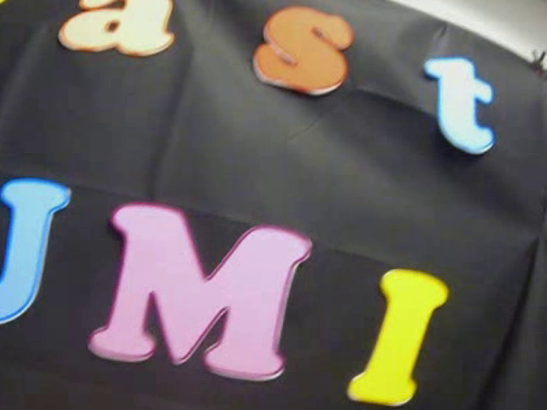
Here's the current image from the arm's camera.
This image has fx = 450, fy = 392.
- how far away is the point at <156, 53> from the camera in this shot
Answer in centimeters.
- About 84.3 cm from the camera.
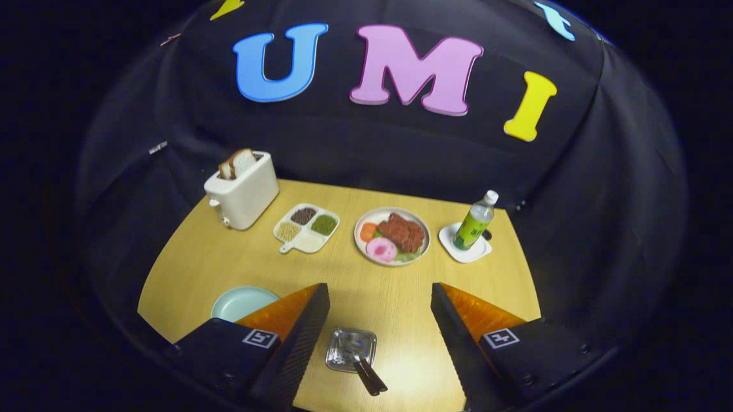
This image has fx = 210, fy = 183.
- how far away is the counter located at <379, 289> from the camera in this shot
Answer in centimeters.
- About 43.9 cm from the camera.
